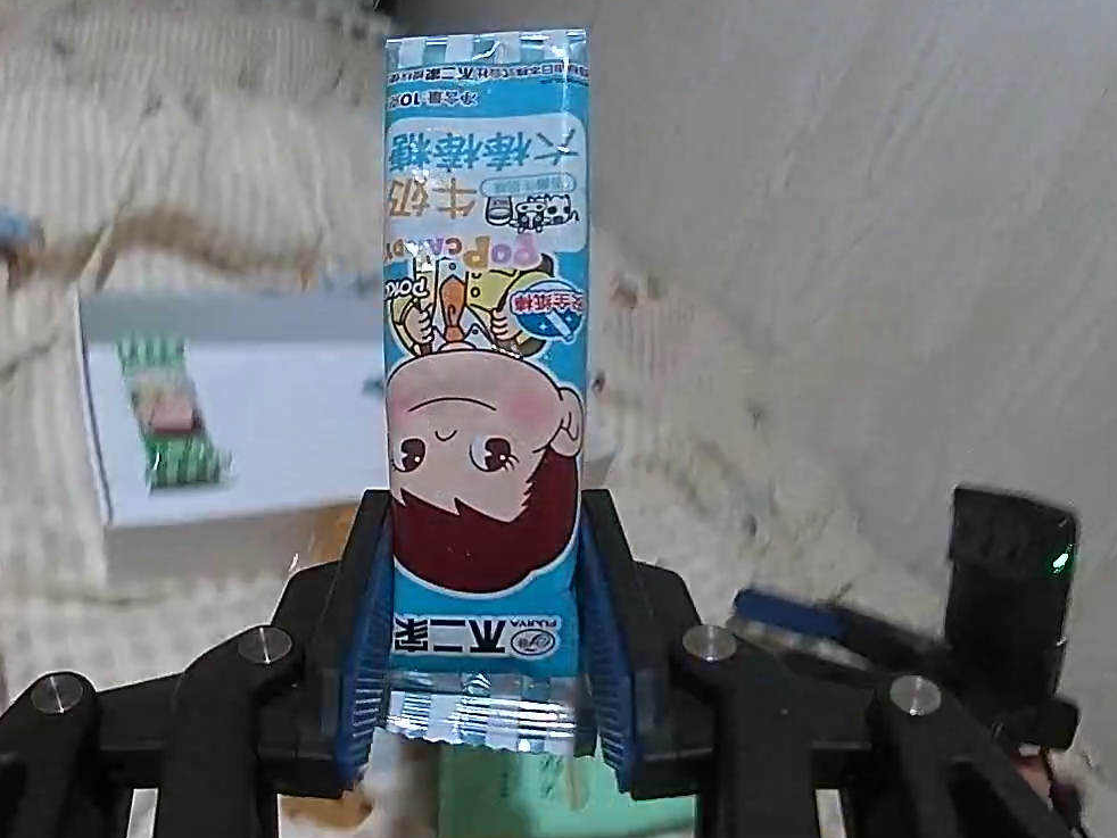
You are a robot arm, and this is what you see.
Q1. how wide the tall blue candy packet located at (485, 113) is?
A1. roughly 1.3 inches

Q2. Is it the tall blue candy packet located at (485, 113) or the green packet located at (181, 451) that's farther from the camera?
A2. the green packet

